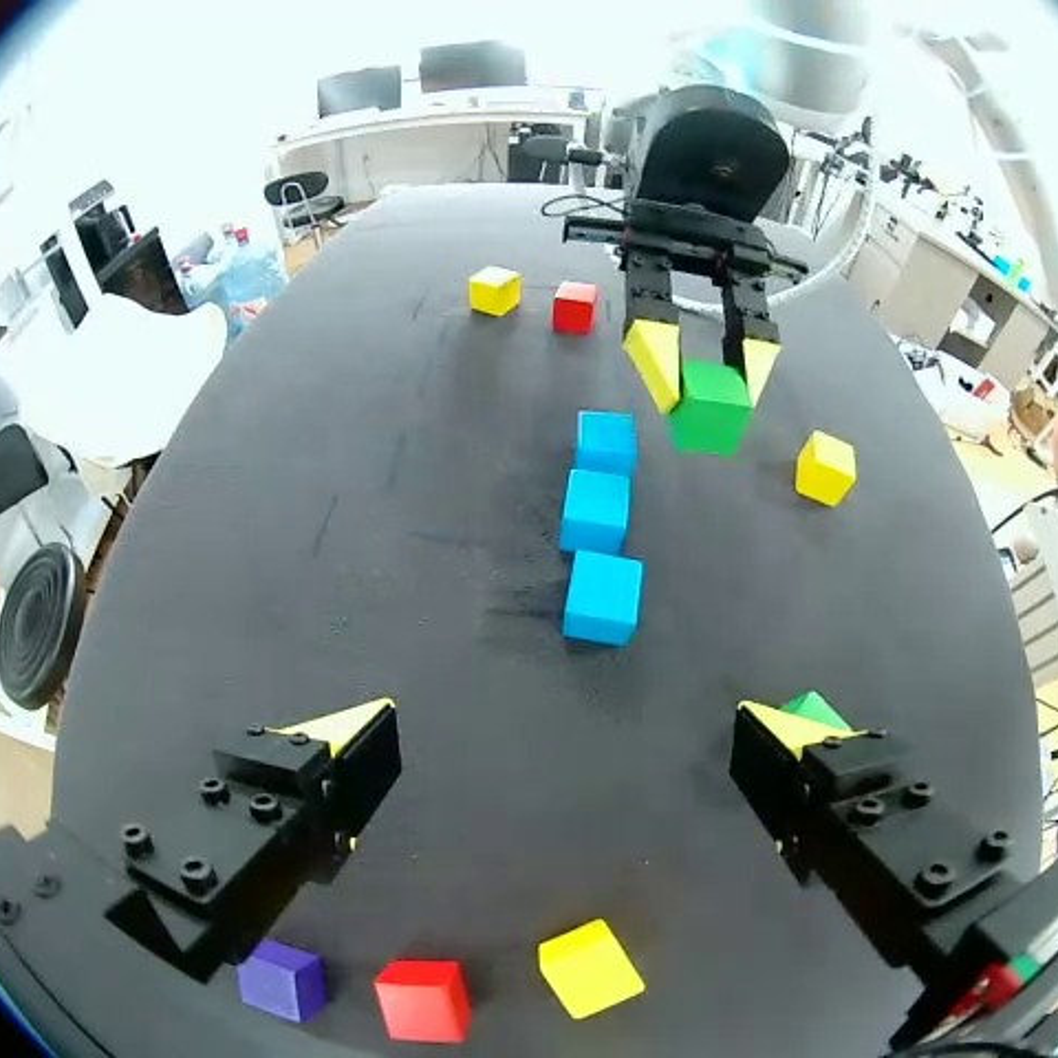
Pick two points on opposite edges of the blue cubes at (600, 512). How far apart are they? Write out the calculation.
Real span ≈ 3.1 cm
Opposite edges: (563, 512), (629, 512)
Span in pixels = 629 - 563 = 66 px
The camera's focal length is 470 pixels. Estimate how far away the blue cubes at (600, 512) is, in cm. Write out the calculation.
Depth = focal length · real span / span in pixels = 470 · 3.1 / 66 = 22.1 cm
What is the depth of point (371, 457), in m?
0.262
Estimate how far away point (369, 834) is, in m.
0.159
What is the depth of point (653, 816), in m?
0.172
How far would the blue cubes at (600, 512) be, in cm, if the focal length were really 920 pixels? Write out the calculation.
Depth = focal length · real span / span in pixels = 920 · 3.1 / 66 = 43.2 cm
